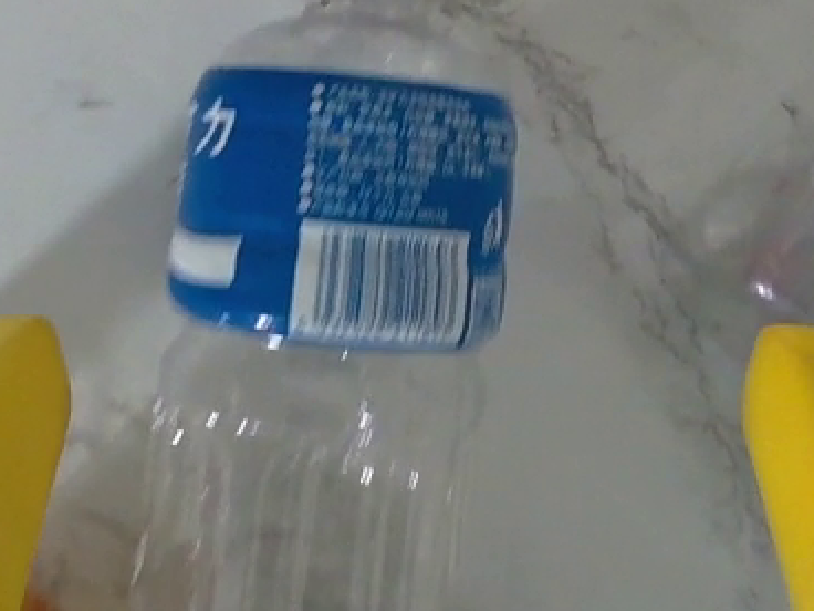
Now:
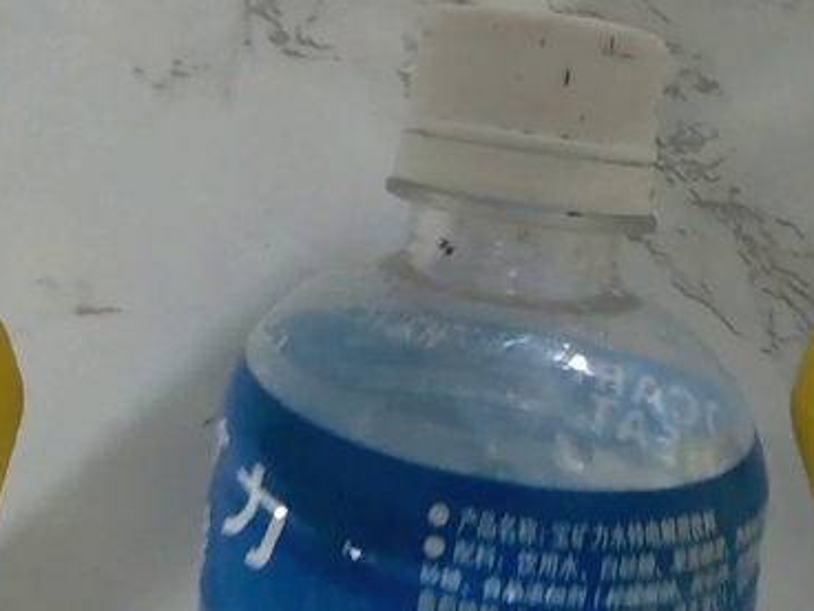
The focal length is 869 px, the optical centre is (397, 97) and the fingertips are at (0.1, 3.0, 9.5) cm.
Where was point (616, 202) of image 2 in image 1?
out of view
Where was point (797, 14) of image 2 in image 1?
out of view
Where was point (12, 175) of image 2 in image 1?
[38, 14]
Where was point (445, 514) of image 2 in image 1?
[322, 88]
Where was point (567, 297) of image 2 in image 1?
[395, 19]
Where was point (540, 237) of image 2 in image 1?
out of view
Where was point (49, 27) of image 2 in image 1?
out of view
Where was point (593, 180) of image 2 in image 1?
out of view
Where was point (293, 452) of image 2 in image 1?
[238, 81]
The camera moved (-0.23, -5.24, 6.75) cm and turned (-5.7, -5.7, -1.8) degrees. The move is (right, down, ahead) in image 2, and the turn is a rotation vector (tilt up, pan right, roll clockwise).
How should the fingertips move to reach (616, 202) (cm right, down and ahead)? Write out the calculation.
In image 1: out of view, so can't triangulate
Estimated depth ≈ 9.2 cm
Right of the camera = (x − centre x) × depth / focal length = (616 − 397) × 9.2 / 869 = 2.3 cm
Down from the camera = (y − centre y) × depth / focal length = (202 − 97) × 9.2 / 869 = 1.1 cm
From the fingertips = (right, down, depth) − fingertips = (2.3, 1.1, 9.2) − (0.1, 3.0, 9.5) = (2.2, -1.9, -0.3) cm
If I closed now, would that point be between the fingertips? maybe
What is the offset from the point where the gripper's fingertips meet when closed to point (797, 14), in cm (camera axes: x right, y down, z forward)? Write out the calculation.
In image 1: out of view, so can't triangulate
Estimated depth ≈ 14.6 cm
Right of the camera = (x − centre x) × depth / focal length = (797 − 397) × 14.6 / 869 = 6.7 cm
Down from the camera = (y − centre y) × depth / focal length = (14 − 97) × 14.6 / 869 = -1.4 cm
From the fingertips = (right, down, depth) − fingertips = (6.7, -1.4, 14.6) − (0.1, 3.0, 9.5) = (6.6, -4.4, 5.1) cm
If I closed now, would that point be between the fingertips? no
